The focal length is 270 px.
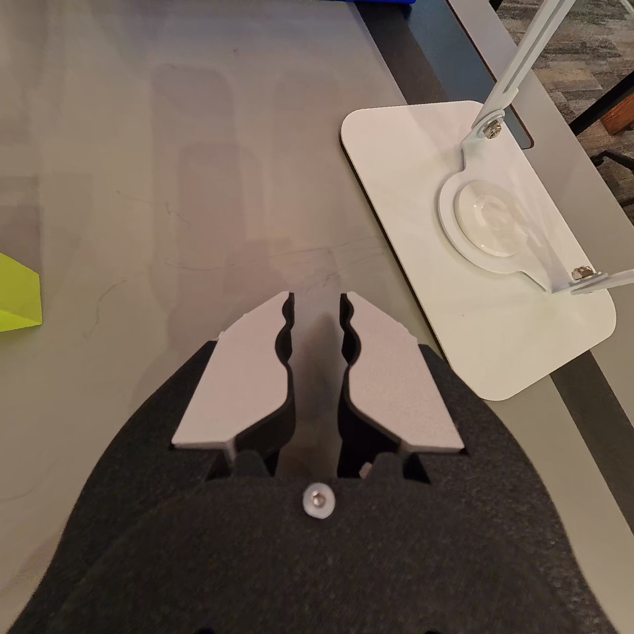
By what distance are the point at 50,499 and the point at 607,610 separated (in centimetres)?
28.7

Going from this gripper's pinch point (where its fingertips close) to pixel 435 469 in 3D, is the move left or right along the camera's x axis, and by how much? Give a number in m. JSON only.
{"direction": "right", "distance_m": 0.025}

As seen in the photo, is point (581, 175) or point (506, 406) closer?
point (506, 406)

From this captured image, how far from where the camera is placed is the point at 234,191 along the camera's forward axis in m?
0.164

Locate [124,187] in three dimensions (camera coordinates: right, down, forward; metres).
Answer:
(-0.107, -0.072, 0.148)

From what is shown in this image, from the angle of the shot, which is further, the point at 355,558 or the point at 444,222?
the point at 444,222

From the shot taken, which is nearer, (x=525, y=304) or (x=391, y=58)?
(x=525, y=304)

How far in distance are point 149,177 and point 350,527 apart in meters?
0.189

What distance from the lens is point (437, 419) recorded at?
6.8 centimetres

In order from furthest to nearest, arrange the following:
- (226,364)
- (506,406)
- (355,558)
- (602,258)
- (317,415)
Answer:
(602,258), (506,406), (317,415), (226,364), (355,558)

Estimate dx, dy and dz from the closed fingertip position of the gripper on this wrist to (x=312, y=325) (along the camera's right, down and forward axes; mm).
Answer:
(-3, 15, 10)

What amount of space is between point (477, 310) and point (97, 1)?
0.325 m

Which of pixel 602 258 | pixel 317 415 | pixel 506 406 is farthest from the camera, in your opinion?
pixel 602 258

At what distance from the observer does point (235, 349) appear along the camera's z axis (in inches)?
3.52

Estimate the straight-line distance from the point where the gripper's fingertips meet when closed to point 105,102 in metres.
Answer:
0.173

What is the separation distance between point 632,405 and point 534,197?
0.173 metres

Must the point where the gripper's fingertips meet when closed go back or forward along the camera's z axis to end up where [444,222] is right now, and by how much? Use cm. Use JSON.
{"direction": "forward", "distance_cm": 4.3}

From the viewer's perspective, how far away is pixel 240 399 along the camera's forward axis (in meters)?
0.072

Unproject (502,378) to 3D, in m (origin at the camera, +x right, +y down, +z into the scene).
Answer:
(0.118, 0.039, 0.169)

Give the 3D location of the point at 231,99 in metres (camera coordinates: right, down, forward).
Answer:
(-0.058, -0.148, 0.181)

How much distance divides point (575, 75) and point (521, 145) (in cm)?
263.2

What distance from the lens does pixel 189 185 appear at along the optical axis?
0.517ft

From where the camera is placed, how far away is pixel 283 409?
0.230ft

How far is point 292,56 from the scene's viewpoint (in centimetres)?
20.5

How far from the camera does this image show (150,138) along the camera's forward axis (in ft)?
0.524

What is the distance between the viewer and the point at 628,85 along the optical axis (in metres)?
1.091

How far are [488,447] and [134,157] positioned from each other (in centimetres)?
21.2
